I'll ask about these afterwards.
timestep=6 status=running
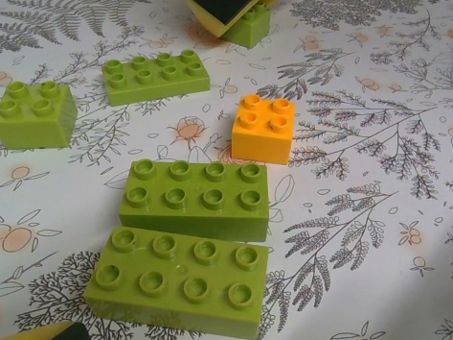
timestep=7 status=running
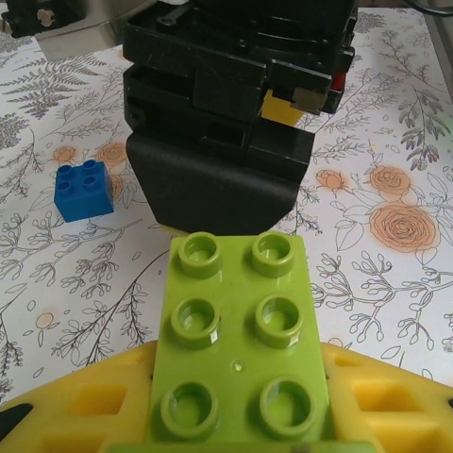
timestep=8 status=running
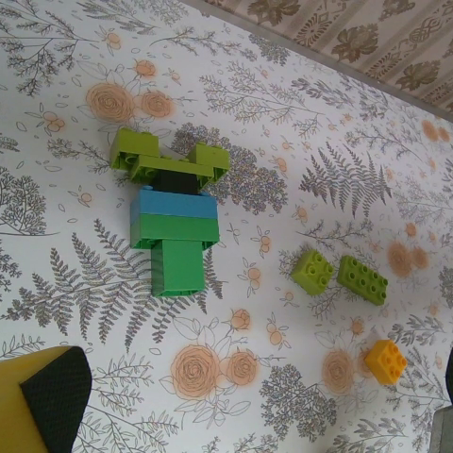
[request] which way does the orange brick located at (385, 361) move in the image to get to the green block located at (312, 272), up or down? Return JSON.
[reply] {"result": "up"}
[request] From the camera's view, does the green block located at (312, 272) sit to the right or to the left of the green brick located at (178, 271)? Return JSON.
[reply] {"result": "right"}
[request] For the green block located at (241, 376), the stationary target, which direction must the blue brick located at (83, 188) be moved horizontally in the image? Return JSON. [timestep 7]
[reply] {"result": "right"}
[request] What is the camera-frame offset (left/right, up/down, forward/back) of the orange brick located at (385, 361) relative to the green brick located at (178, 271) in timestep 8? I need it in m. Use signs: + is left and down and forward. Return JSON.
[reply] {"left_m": -0.186, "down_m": 0.101, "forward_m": 0.093}
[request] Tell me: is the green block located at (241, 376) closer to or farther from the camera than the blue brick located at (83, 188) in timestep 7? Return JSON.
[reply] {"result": "closer"}
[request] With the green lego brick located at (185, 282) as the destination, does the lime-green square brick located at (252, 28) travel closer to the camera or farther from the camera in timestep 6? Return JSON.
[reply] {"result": "closer"}
